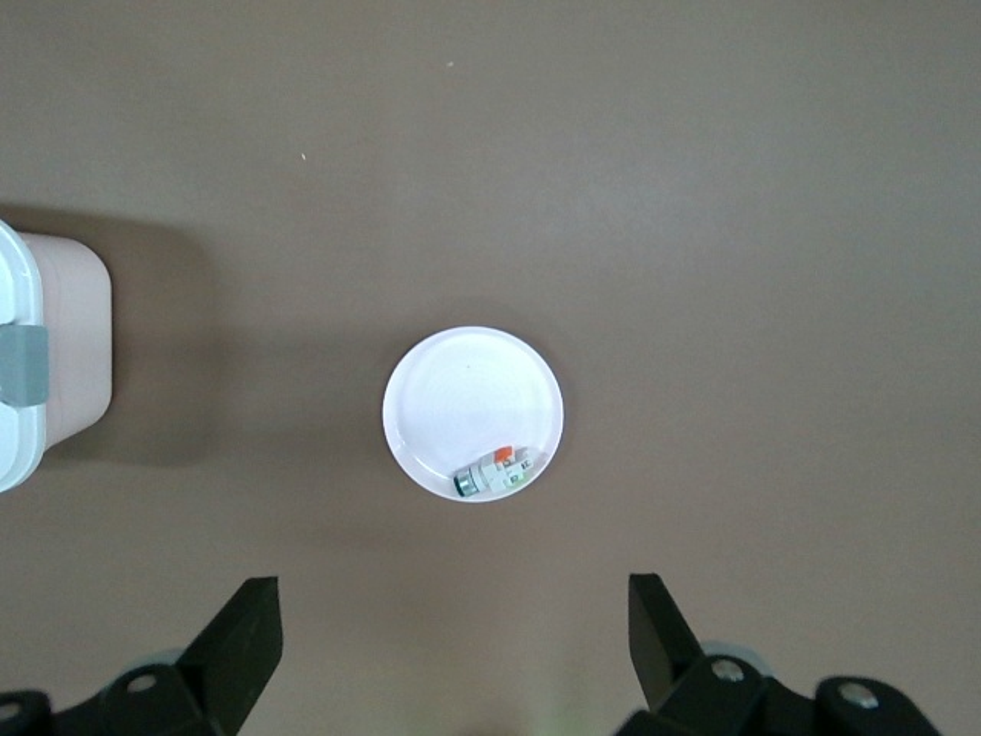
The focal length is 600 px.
The fingertips would draw even with the white plate at (471, 391) after a forward move of 449 mm.
